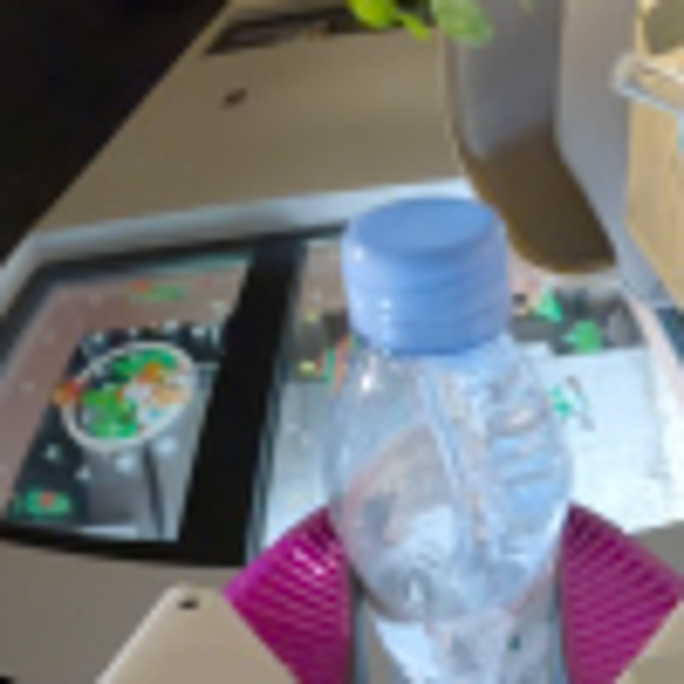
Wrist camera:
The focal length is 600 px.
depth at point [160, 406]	1.4 m
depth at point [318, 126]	2.2 m
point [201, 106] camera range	2.7 m
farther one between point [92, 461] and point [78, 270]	Point [78, 270]
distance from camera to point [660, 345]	1.3 m
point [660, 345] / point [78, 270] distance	1.8 m
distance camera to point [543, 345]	1.4 m
